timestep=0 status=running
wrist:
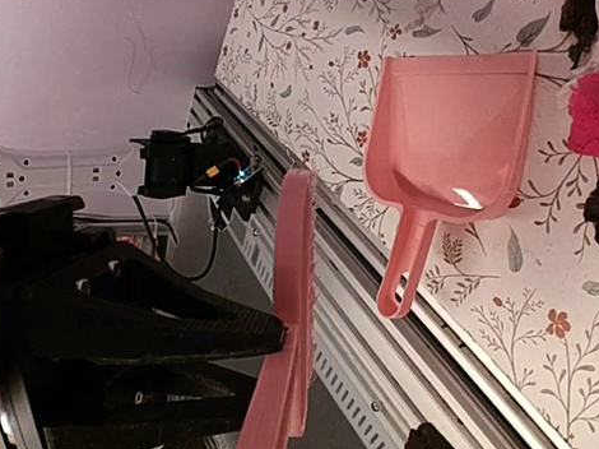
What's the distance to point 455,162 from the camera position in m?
0.310 m.
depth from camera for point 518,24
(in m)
0.255 m.
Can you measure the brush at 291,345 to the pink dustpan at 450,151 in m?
0.235 m.
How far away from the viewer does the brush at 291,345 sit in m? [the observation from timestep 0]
0.129 m.
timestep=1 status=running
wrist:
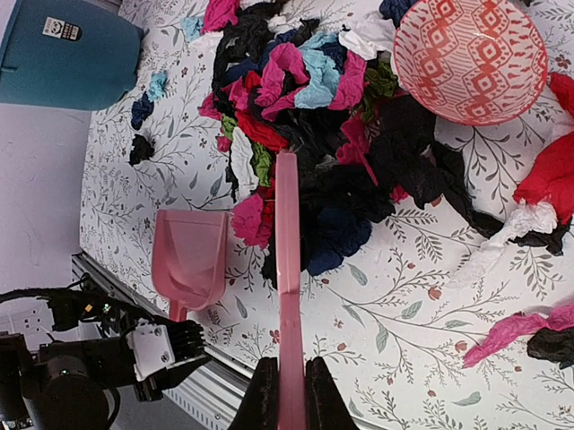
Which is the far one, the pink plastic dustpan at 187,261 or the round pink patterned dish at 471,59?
The pink plastic dustpan.
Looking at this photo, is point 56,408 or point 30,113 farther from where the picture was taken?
Point 30,113.
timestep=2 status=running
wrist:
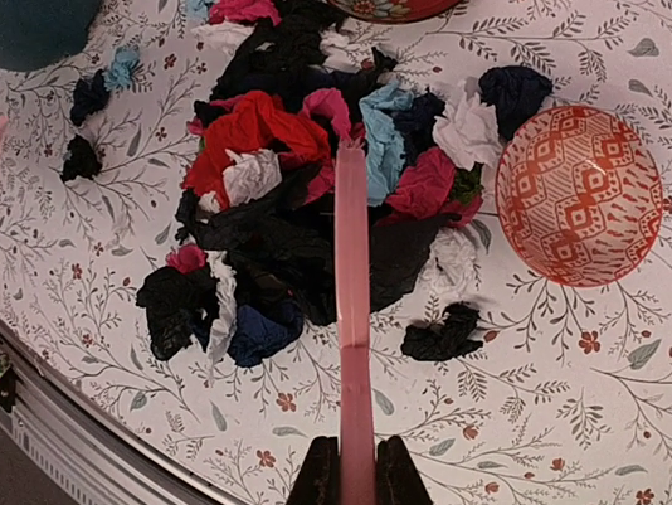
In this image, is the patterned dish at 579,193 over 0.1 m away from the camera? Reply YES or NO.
YES.
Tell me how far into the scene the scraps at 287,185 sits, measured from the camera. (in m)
0.285 m.
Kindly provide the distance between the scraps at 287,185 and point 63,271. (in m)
0.326 m.
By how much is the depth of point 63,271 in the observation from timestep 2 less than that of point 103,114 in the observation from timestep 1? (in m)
0.157 m.
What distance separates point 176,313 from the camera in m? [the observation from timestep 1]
0.384 m.
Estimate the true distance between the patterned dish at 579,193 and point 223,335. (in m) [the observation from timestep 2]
0.289 m.
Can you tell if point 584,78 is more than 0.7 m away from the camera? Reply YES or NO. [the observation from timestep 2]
NO.
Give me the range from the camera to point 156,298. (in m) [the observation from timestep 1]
0.459 m.
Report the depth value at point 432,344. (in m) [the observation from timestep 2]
0.299 m.
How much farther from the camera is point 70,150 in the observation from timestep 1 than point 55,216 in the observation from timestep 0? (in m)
0.519 m.
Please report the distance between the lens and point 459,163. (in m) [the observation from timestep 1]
0.219 m.
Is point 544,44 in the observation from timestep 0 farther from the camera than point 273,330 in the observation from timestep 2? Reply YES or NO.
NO.
